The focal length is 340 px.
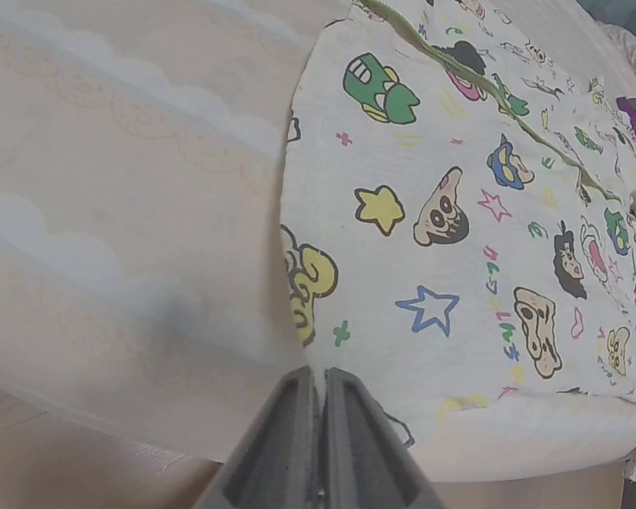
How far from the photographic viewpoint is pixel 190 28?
0.144 meters

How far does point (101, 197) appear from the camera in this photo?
0.352 feet

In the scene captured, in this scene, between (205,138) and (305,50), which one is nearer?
(205,138)

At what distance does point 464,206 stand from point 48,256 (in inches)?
7.38

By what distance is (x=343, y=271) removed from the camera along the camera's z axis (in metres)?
0.132

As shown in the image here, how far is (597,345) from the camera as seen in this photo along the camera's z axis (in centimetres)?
19.5

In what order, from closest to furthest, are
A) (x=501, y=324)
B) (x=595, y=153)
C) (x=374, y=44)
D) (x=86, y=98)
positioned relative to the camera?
(x=86, y=98) < (x=501, y=324) < (x=374, y=44) < (x=595, y=153)

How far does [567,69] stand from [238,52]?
0.547m

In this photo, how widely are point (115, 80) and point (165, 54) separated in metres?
0.029

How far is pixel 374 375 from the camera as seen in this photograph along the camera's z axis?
0.409 ft

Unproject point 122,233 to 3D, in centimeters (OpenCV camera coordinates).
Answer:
(-6.6, -0.5, 10.8)

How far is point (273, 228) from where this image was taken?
0.434 feet

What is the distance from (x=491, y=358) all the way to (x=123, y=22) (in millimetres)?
235

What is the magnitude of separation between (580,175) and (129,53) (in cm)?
35.4

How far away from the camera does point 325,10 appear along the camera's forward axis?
19.4cm

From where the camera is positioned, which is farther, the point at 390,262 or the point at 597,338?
the point at 597,338

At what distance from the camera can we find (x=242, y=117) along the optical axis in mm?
141

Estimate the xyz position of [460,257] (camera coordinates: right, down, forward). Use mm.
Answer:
(69, 3, 162)

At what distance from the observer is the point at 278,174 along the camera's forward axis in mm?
140

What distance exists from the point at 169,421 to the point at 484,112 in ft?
0.830

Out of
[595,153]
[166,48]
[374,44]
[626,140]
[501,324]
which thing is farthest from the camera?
[626,140]

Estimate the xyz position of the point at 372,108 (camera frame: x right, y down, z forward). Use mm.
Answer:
(29, -76, 169)

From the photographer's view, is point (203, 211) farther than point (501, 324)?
No
